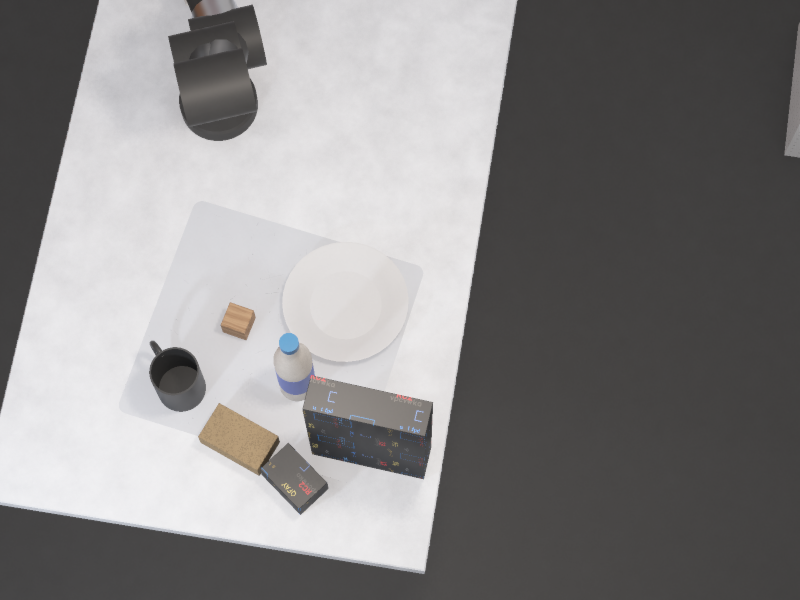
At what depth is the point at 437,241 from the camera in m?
3.100

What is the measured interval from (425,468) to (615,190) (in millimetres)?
1059

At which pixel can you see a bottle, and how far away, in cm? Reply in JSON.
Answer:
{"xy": [293, 367], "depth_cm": 286.2}

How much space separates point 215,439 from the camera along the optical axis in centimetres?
295.2

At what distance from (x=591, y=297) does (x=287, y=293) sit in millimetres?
879

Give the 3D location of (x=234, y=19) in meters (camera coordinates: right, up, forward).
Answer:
(-0.268, 0.454, 3.010)

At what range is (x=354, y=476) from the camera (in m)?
2.976

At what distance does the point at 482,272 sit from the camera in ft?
12.266

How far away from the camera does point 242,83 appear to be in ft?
9.323

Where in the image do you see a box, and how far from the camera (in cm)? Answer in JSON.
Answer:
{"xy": [239, 439], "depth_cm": 295.2}

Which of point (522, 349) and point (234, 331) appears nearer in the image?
point (234, 331)

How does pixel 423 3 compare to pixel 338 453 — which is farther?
pixel 423 3

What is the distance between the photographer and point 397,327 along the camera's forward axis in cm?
303.0

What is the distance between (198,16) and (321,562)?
1108 millimetres

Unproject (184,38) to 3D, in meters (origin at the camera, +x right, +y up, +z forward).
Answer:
(-0.344, 0.417, 2.968)

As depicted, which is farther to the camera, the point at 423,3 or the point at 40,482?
the point at 423,3

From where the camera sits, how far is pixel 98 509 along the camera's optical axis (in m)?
2.962

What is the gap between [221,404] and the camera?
2.970 metres

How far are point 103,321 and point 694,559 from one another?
125.0 cm
